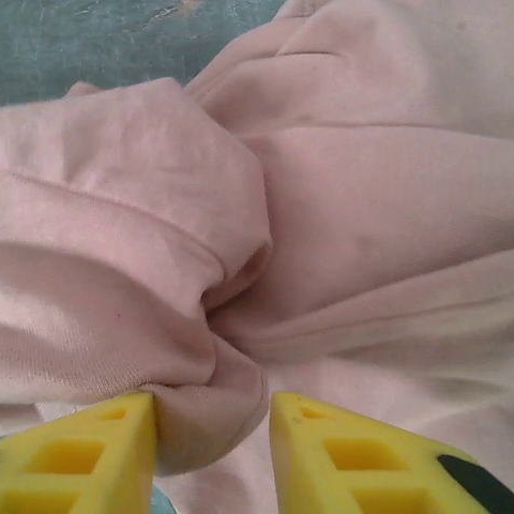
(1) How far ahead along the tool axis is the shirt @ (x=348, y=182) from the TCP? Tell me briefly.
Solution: 6.1 centimetres or so.
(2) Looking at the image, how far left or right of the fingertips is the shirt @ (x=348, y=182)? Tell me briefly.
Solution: My estimate is 4.3 centimetres to the right.
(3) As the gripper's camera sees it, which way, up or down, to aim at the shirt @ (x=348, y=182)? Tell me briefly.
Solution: Camera frame says up.
